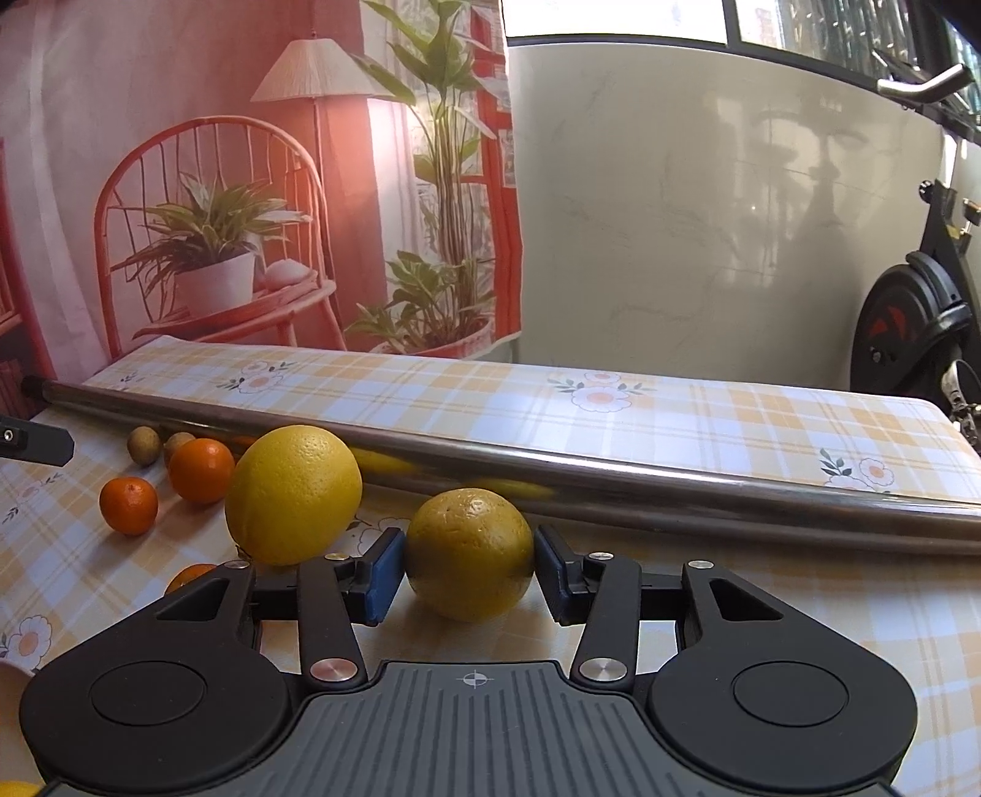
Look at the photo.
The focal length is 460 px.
Query: Would the big yellow citrus at x=293, y=494 sit on the right once the photo is rotated through 180 degrees?
(1) no
(2) yes
Result: (2)
Query: Pick true or false: the big yellow citrus at x=293, y=494 is to the right of the small yellow-green citrus at x=469, y=552.
(1) true
(2) false
Result: (2)
